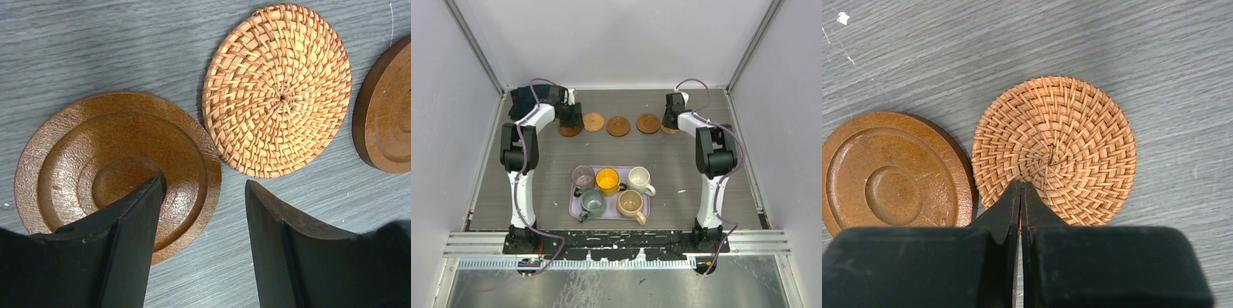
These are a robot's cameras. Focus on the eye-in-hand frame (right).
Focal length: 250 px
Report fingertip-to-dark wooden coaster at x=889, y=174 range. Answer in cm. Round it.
8
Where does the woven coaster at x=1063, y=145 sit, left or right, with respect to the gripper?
right
